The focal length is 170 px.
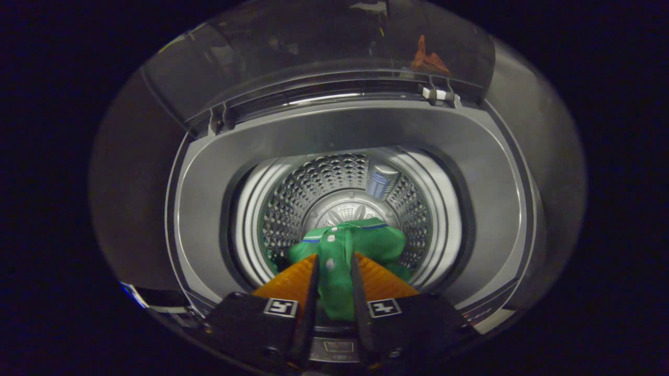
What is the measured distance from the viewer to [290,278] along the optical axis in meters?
0.102

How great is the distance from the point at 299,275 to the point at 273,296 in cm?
3.5

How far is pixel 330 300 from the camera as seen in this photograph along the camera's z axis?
112 mm

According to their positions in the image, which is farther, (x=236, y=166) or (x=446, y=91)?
(x=236, y=166)

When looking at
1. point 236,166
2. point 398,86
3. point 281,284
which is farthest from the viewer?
point 236,166

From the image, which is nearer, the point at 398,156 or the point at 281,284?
the point at 281,284

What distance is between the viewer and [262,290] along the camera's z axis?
8.0 cm

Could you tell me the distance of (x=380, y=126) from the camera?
0.474ft

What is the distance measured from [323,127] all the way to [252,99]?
8.6 centimetres

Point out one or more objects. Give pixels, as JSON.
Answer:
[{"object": "green garment", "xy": [345, 245]}, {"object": "light blue-grey panel", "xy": [383, 179]}, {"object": "washing machine lid", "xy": [313, 51]}, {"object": "perforated metal drum", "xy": [292, 203]}]

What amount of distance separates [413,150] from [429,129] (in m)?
0.047

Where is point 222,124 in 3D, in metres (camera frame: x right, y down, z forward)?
(-0.136, -0.088, 0.145)

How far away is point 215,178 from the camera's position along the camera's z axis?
0.171 m

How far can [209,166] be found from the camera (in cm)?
15.9

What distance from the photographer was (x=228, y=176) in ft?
0.606

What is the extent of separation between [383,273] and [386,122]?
0.485ft

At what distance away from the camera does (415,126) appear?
0.462ft

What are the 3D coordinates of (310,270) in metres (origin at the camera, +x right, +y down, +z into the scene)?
(-0.023, 0.073, 0.119)
